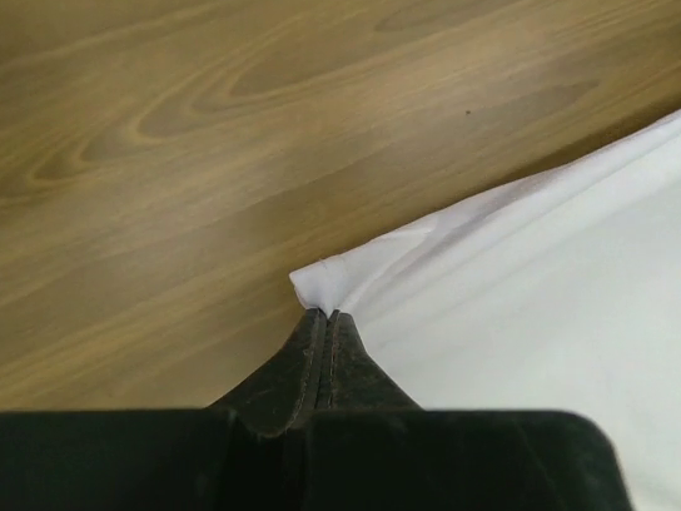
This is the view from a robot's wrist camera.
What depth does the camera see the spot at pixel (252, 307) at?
30.2 cm.
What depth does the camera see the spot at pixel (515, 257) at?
30.5 cm.
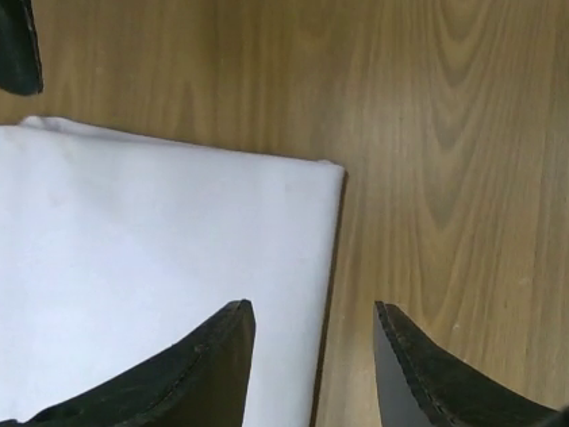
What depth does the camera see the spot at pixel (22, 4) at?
15.2 cm.
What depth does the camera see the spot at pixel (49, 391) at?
27.5 cm.
